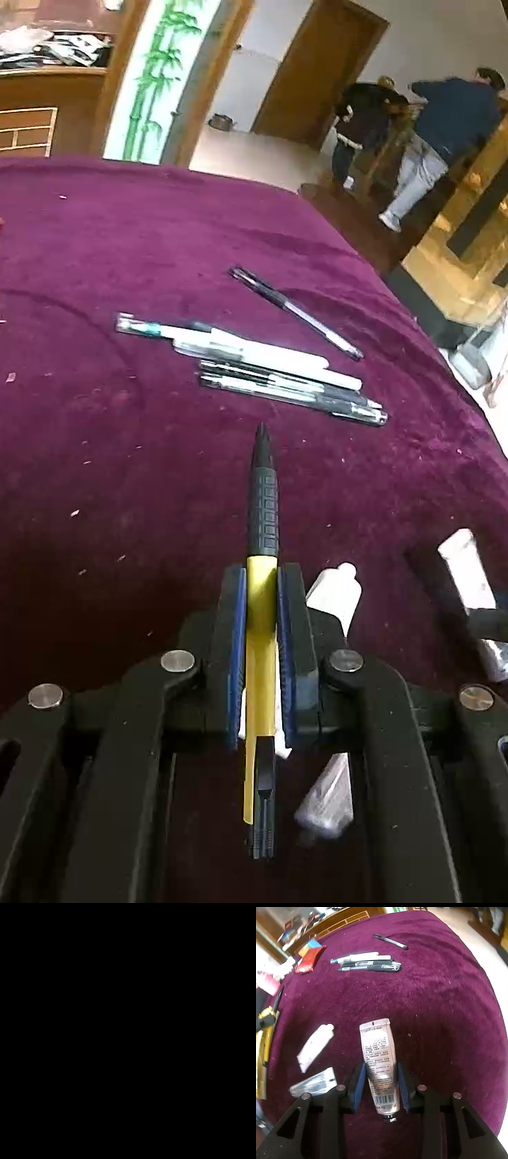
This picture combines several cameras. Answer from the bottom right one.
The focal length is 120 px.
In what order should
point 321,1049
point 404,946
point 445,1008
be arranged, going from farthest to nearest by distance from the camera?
point 404,946 → point 321,1049 → point 445,1008

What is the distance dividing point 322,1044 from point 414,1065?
0.136 m

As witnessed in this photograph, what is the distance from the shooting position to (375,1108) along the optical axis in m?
0.121

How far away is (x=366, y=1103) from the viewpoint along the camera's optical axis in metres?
0.126

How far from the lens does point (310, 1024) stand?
0.685 feet

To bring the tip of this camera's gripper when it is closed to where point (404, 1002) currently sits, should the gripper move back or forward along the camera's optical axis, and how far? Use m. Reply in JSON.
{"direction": "forward", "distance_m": 0.030}

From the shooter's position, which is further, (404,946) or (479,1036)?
(404,946)

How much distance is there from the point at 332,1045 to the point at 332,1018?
0.048m

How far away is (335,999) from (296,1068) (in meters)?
0.161

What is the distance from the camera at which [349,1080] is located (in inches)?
3.44

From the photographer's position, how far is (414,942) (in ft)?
0.665

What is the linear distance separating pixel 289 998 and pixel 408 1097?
427 mm

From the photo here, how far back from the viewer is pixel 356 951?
0.845 ft

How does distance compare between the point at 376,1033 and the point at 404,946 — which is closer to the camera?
the point at 376,1033

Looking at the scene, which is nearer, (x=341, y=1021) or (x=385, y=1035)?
(x=385, y=1035)

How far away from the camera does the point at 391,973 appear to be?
0.610 feet

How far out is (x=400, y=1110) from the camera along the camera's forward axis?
112 mm

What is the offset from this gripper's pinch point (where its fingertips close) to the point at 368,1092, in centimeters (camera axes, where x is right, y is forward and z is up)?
(-1.5, 0.2, -3.2)

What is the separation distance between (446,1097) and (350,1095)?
0.067 m

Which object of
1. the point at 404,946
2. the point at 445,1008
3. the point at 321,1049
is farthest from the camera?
the point at 404,946

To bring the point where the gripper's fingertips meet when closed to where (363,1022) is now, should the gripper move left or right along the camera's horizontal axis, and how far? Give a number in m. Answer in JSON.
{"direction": "left", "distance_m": 0.026}

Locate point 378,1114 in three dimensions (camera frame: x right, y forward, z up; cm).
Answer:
(-0.4, 11.7, -9.6)

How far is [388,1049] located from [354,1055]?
57 millimetres

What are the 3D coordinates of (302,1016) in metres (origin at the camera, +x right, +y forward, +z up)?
(-0.185, 0.231, 0.039)

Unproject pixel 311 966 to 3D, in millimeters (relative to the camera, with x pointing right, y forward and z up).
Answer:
(-233, 300, 221)

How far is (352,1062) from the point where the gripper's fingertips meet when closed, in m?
0.045

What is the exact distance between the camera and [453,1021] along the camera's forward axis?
0.417ft
